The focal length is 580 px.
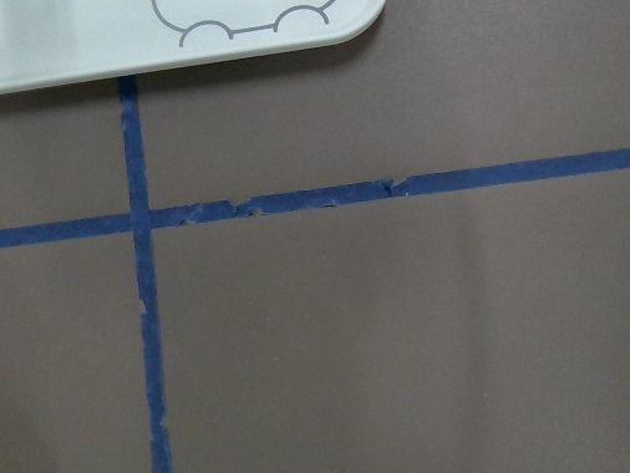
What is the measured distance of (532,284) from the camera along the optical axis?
0.278m

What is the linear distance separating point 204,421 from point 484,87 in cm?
22.0

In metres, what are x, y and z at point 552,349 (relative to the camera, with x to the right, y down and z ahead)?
(0.115, 0.055, 0.275)

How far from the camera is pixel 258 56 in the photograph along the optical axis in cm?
30.4

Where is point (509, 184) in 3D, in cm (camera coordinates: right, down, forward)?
(9.7, -2.6, 28.3)

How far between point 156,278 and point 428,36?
18.7 centimetres

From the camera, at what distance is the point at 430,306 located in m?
0.283

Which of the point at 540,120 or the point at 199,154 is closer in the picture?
the point at 540,120

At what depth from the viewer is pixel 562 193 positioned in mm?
280

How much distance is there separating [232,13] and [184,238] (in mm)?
121

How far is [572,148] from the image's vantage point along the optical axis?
28.1 centimetres

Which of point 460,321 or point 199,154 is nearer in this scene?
point 460,321

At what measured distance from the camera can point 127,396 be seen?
29.9 centimetres

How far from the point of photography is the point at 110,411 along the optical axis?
300mm

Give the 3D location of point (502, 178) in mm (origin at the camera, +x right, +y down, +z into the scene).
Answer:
(93, -29, 284)

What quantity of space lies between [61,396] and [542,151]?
0.276 meters

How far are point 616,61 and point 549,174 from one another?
0.066m

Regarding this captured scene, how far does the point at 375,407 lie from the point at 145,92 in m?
0.203

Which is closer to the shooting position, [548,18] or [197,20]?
[548,18]

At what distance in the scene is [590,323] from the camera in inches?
10.77

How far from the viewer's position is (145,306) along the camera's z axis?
0.302 metres
